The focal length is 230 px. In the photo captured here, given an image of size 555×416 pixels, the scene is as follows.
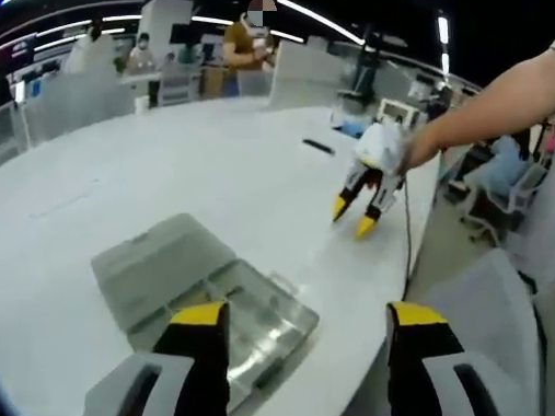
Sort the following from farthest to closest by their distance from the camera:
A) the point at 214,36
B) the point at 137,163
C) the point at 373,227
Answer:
the point at 214,36 > the point at 137,163 > the point at 373,227

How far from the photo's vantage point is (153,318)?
18.9cm

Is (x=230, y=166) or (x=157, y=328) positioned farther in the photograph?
(x=230, y=166)

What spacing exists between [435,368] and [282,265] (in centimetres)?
28.1

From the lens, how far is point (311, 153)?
0.69 metres

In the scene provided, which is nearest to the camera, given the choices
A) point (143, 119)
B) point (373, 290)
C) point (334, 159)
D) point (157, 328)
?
point (157, 328)

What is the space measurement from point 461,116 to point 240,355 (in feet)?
1.34

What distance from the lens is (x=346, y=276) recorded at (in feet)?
1.05

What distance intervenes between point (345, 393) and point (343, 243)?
246mm

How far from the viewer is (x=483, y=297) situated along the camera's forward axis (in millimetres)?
160

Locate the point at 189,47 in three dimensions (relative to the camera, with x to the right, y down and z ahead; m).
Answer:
(-1.550, -2.630, 3.004)

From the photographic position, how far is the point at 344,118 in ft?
3.93

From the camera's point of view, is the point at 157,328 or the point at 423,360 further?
the point at 157,328

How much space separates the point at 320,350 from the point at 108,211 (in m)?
0.41

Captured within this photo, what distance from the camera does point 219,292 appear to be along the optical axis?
0.756 feet

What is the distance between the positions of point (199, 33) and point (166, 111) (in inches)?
134.36

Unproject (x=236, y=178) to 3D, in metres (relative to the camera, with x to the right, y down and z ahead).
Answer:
(-0.089, -0.063, 0.501)

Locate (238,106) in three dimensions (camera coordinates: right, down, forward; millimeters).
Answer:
(-210, -510, 1094)

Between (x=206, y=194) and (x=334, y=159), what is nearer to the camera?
(x=206, y=194)

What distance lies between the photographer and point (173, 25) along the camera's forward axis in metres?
2.58

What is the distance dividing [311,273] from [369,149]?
19.6 centimetres

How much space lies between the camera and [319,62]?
1.21 metres

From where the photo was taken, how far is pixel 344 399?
175 millimetres
